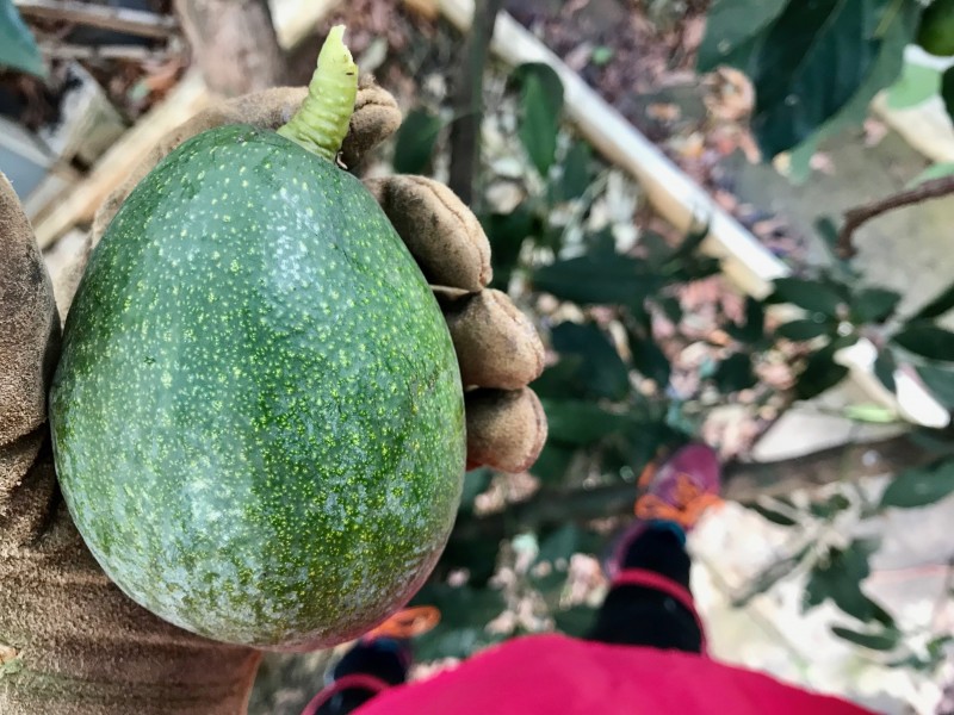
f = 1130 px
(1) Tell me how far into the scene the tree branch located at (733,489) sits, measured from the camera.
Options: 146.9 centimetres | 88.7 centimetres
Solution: 146.9 centimetres
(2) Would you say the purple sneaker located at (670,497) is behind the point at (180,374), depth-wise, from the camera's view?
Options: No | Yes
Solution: Yes
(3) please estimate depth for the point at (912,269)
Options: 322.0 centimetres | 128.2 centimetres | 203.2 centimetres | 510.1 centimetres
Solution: 203.2 centimetres
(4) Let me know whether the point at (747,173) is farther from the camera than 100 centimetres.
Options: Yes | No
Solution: Yes
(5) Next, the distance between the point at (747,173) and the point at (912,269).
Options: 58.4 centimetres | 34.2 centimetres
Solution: 34.2 centimetres
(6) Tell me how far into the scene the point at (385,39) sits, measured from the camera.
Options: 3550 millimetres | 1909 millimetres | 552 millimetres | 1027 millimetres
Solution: 1909 millimetres
